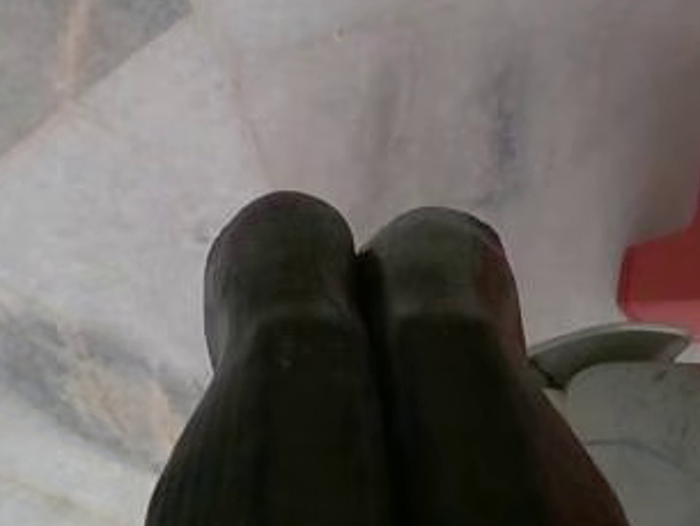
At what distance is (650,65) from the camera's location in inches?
25.47

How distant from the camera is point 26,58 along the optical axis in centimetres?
64.9

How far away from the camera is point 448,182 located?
2.125 feet

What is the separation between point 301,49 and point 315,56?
1.1 centimetres

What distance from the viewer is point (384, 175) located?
0.648 metres

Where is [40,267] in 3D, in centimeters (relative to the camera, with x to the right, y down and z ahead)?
(-22.3, 0.3, 65.1)

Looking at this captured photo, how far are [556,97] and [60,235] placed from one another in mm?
360

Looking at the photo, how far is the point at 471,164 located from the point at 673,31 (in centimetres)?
16.5

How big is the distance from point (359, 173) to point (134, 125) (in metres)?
0.163

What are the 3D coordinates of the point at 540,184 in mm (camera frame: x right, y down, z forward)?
(128, -54, 647)

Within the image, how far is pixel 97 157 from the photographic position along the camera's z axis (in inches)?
25.57

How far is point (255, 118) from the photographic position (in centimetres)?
64.8

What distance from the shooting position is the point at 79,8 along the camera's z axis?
648 mm

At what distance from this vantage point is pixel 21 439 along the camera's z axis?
25.72 inches

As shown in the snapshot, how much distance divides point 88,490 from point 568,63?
0.448 metres

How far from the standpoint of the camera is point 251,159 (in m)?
0.648

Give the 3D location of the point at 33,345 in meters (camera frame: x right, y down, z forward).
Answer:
(-0.228, 0.059, 0.652)

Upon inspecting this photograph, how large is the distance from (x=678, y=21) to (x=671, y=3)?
13 mm
